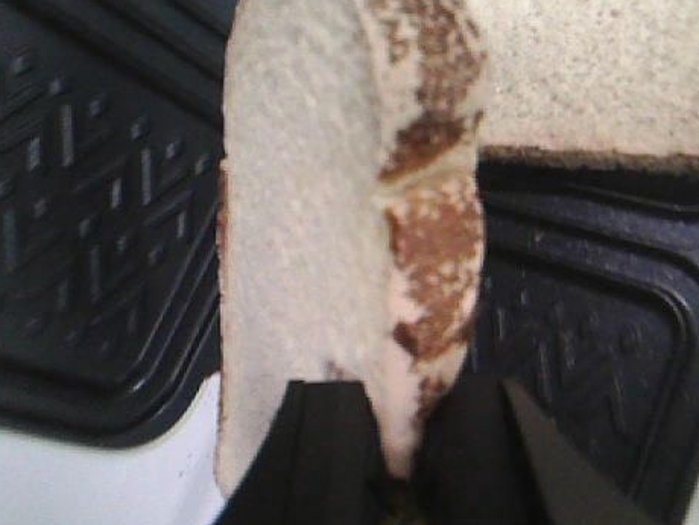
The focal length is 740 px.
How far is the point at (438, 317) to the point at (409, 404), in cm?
1.2 cm
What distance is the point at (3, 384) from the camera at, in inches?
8.7 in
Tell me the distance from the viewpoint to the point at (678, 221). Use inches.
7.7 in
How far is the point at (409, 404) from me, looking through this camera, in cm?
10.1 cm
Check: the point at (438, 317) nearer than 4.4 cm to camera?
No
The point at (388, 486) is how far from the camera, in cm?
10.3 cm
